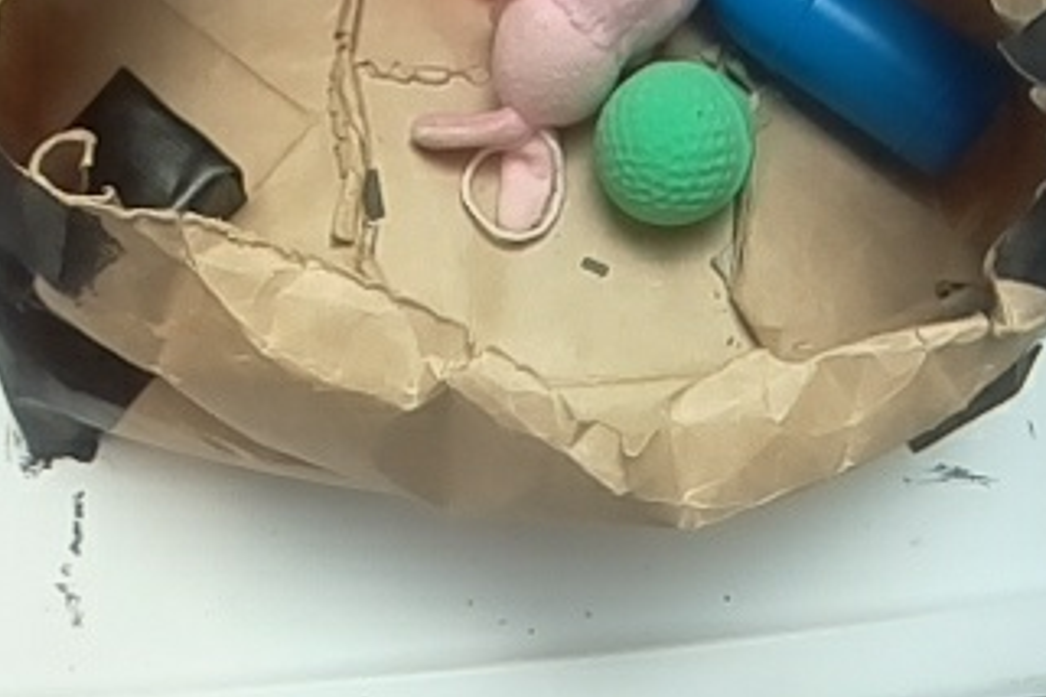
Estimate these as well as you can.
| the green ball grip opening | 39mm |
